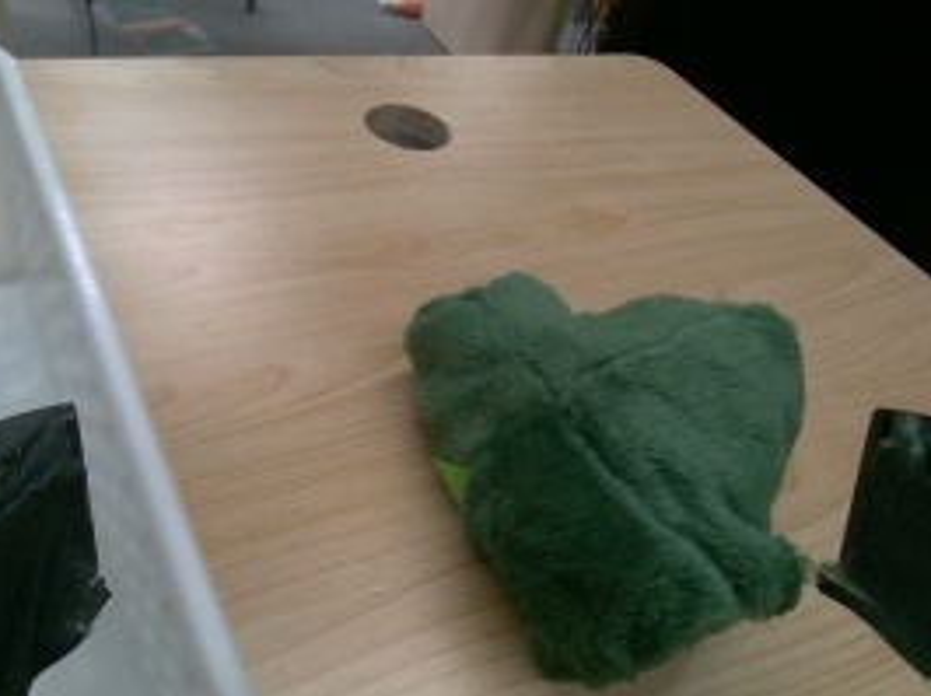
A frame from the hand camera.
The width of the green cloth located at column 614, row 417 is 11 cm.
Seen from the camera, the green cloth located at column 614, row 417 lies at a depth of 21 cm.
